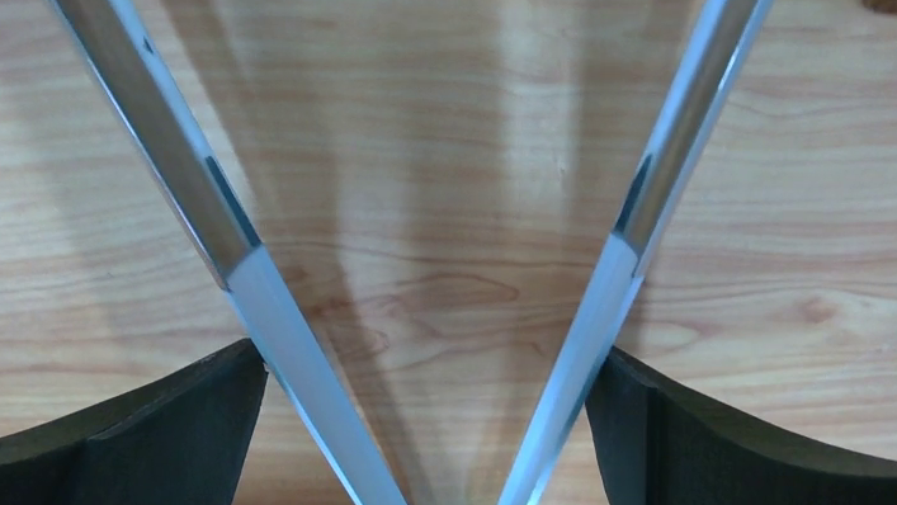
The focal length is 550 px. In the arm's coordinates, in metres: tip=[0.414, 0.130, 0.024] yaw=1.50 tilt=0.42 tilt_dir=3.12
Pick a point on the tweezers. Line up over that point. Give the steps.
Tweezers: at (94, 6)
Spot straight below the gripper: (421, 348)
Gap right in the image ≈ -0.062 m
Gap up in the image ≈ 0.085 m
Image right, in the arm's axes = (cos(yaw), sin(yaw)) = (cos(1.50), sin(1.50)) = (0.071, 0.997)
Image up, in the arm's axes = (-sin(yaw), cos(yaw)) = (-0.997, 0.071)
Move = gap right × image right + gap up × image up = -0.062 × (0.071, 0.997) + 0.085 × (-0.997, 0.071) = (-0.089, -0.056) m
Goal = tip + move = (0.414, 0.130) + (-0.089, -0.056) = (0.325, 0.074) m
Length of the move = √((-0.089)² + (-0.056)²) = 0.105 m
Lined up already (within 0.02 m)? 0.105 ≥ 0.02, so no
